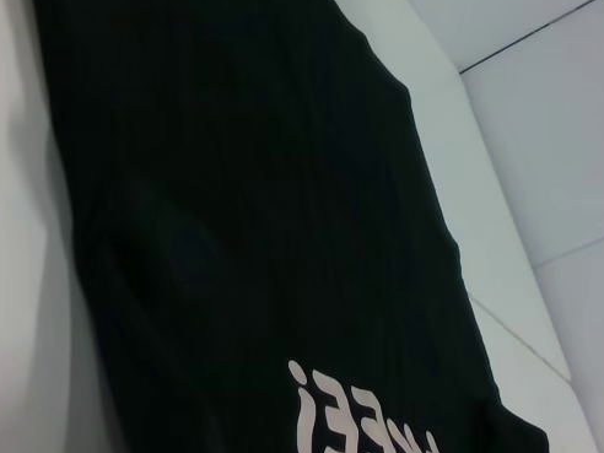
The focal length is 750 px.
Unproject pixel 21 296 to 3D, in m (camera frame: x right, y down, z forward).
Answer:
(-0.090, 0.022, 0.235)

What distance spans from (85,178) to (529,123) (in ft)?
3.345

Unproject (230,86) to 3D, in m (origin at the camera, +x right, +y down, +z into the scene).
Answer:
(-0.042, -0.082, 0.438)

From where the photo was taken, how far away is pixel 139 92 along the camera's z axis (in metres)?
0.343

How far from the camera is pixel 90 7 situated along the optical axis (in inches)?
13.27

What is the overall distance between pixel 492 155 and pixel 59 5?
38.38 inches

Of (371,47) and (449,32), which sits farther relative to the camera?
(449,32)

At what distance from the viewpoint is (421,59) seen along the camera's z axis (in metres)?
1.047

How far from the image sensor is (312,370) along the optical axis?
37.8cm

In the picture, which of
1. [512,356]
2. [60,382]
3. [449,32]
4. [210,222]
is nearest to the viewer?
[60,382]

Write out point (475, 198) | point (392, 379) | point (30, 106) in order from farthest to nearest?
1. point (475, 198)
2. point (392, 379)
3. point (30, 106)

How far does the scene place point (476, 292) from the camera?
29.89 inches

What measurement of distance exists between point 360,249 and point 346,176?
0.066 metres

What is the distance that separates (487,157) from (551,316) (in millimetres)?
269

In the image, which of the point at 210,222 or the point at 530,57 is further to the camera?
the point at 530,57

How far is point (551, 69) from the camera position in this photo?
1.204 m

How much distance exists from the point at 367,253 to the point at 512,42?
0.852 m

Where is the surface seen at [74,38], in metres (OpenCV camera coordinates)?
(-0.095, -0.079, 0.311)

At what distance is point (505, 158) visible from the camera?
1190mm

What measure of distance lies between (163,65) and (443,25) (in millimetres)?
904

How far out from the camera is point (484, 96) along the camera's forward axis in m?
1.253

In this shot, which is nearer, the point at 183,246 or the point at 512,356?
the point at 183,246

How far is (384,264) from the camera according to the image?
0.544 meters
